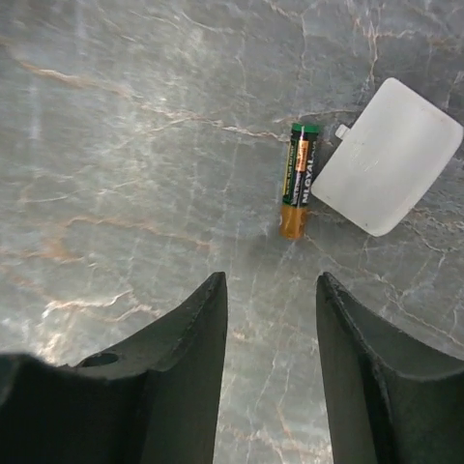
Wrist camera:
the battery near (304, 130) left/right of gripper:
right
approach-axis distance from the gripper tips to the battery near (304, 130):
0.038 m
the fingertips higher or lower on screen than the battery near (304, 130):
lower
